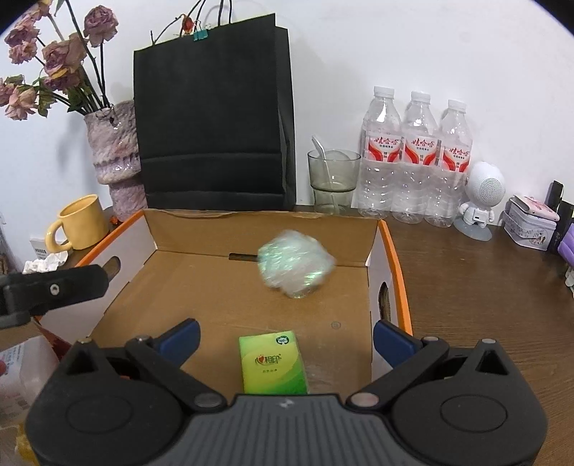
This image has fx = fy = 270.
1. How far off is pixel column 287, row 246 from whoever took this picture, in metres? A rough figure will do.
0.29 metres
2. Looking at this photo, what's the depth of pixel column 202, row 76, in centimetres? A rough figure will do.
30 centimetres
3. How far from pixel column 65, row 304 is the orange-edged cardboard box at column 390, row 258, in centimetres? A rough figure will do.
25 centimetres
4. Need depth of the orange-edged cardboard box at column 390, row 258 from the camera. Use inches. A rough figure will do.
9 inches
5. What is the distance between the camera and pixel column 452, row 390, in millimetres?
52 millimetres
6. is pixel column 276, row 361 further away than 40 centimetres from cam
no
